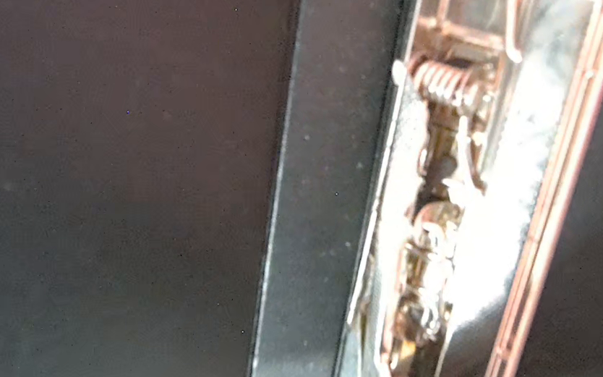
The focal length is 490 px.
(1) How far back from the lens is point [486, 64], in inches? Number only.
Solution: 3.0
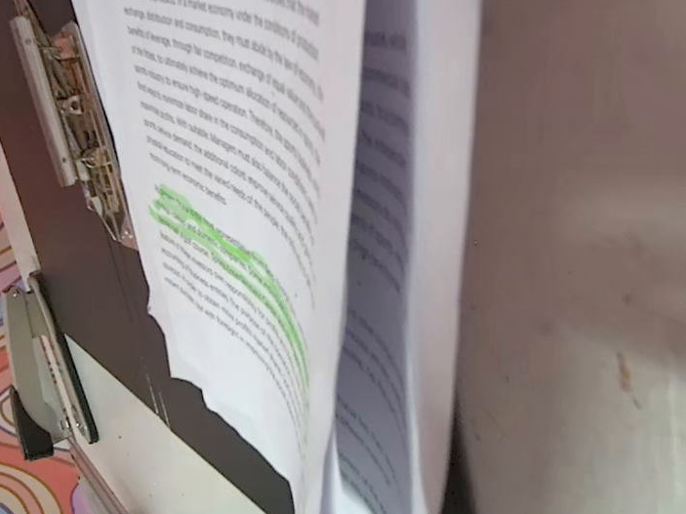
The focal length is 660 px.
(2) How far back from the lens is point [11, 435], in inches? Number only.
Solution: 30.2
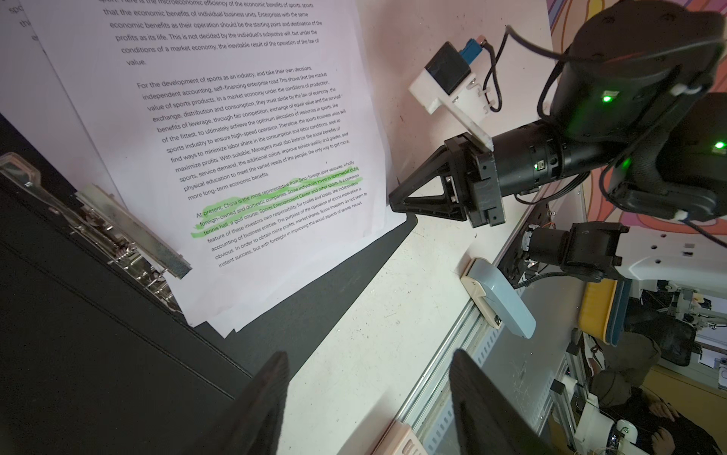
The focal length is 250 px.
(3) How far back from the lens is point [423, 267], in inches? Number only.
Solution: 13.6
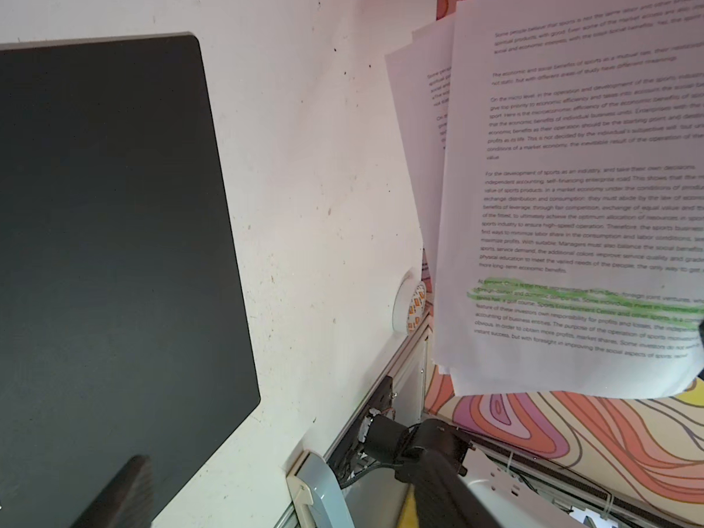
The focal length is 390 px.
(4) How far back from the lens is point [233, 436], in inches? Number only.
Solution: 14.1
